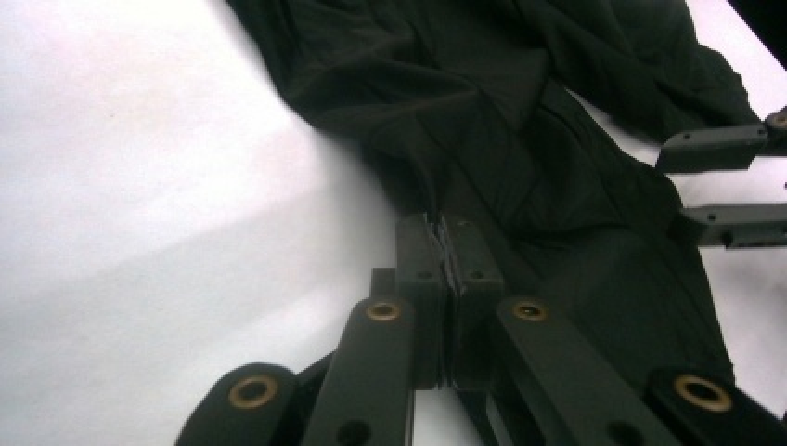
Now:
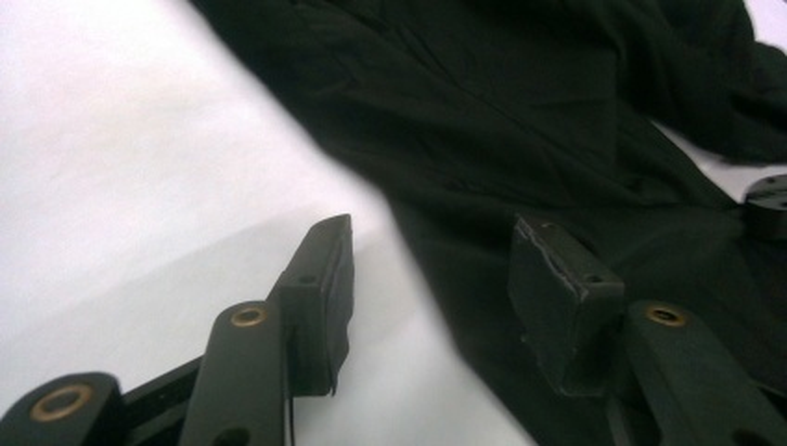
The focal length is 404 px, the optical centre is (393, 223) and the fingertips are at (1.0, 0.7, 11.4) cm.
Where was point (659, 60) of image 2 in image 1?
[599, 61]
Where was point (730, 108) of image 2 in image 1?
[666, 101]
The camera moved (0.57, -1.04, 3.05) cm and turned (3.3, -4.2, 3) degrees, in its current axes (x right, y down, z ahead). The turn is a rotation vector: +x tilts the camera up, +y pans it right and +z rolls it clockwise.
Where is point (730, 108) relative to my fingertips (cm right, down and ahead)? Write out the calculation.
Same point in image 1: (666, 101)
Lens distortion: small
Without the rotation = (666, 101) rotated by (-3.3, 4.2, -3) degrees = (700, 105)
Disparity in x = 700 − 730 = -30 px
Pixels from centre = 700 − 393 = 307 px
Depth = (focal length × move right − pixels from centre × move ahead) / disparity = (404 × 0.57 − 307 × 3.05) / (-30) = (230.28 − 936.35) / (-30) = -706.07 / (-30) = 23.5 cm
Right of the camera ≈ 19.8 cm
Down from the camera ≈ -6.7 cm
Offset = (right, down, depth) − fingertips = (19.8, -6.7, 23.5) − (1.0, 0.7, 11.4) = (18.8, -7.4, 12.1) cm
Between the fingers? no
